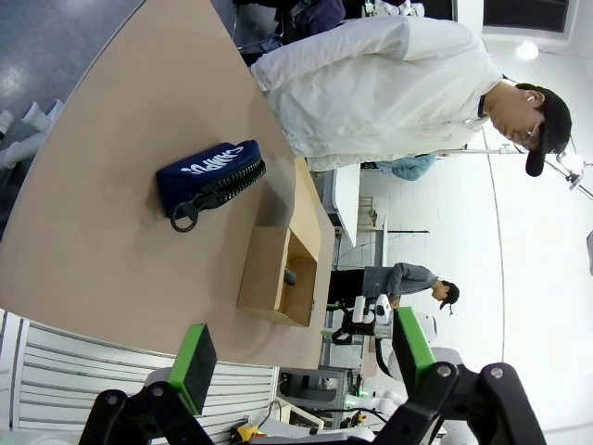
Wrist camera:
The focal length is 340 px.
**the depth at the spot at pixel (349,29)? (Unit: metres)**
0.67 meters.

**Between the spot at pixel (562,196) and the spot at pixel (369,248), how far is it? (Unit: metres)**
3.15 meters.

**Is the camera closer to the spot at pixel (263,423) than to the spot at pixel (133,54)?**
No.

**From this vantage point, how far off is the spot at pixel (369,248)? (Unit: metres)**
4.24 meters.

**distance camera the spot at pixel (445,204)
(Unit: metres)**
4.56 meters.

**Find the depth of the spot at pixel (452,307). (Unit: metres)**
4.00 meters.

